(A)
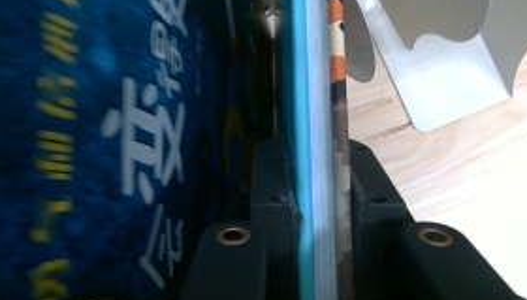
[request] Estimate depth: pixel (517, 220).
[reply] 31.8 centimetres
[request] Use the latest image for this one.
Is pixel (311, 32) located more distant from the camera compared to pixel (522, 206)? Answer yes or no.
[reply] No
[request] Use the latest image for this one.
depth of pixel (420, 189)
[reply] 32.5 centimetres
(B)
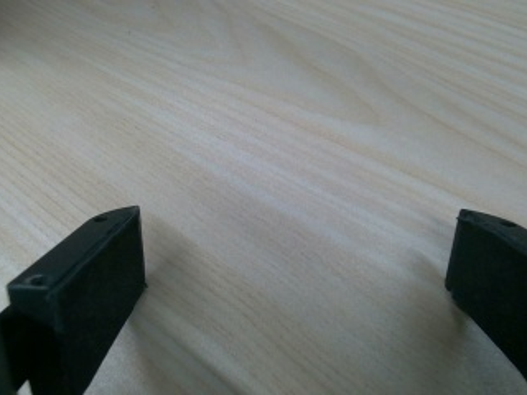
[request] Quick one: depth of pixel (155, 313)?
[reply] 9.5 centimetres
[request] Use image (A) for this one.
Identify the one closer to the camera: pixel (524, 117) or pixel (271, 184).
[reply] Pixel (271, 184)
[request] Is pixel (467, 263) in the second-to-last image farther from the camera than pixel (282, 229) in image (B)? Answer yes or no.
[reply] No
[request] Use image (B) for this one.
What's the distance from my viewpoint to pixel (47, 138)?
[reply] 12.3 centimetres
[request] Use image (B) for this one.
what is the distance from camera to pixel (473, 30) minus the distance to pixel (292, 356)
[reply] 6.2 centimetres
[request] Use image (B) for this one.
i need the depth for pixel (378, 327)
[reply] 9.4 centimetres
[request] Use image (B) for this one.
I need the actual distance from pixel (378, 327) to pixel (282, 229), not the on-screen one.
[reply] 3.7 centimetres
